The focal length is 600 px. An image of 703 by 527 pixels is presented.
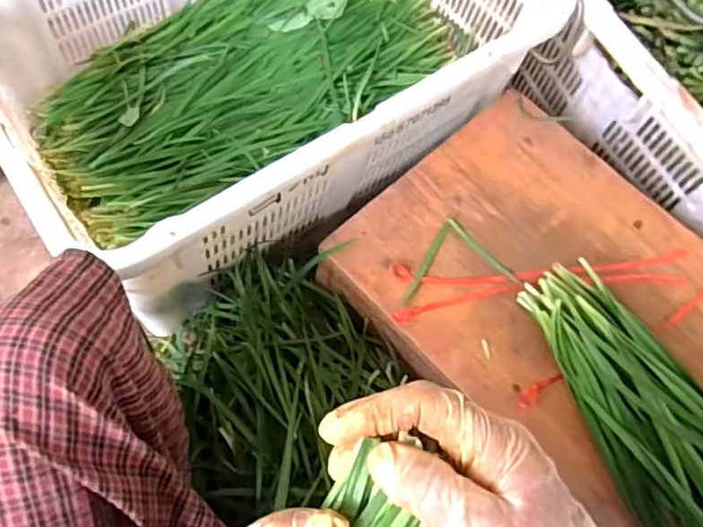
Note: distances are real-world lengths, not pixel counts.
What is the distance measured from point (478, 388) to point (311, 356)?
0.173 meters

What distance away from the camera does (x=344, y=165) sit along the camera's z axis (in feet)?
2.326

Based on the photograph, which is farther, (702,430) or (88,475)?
(702,430)

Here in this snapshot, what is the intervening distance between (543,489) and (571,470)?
36.0 cm

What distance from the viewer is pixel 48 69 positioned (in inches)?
31.40

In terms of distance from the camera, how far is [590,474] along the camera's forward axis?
606 mm

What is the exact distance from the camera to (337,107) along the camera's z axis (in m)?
0.856

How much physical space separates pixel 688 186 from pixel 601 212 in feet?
0.377

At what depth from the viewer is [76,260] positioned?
44.0 cm

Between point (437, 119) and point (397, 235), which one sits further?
point (437, 119)

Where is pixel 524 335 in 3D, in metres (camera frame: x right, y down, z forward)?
(0.168, 0.070, 0.639)

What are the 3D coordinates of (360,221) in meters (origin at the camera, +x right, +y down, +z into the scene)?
(0.006, -0.047, 0.661)

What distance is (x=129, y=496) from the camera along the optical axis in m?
0.380

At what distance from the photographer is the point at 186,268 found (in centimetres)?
66.2

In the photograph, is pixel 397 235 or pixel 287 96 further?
pixel 287 96

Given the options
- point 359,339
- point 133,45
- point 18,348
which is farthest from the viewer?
point 133,45

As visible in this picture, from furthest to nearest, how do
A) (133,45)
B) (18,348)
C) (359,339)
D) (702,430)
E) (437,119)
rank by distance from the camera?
(133,45)
(437,119)
(359,339)
(702,430)
(18,348)

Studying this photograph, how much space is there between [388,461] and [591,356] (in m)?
0.367

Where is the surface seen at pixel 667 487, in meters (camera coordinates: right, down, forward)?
(0.263, 0.189, 0.572)

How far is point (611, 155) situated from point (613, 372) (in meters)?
0.339

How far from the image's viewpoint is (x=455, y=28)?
0.891 meters

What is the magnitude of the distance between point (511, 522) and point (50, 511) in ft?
0.855

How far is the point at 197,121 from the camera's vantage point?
2.649ft
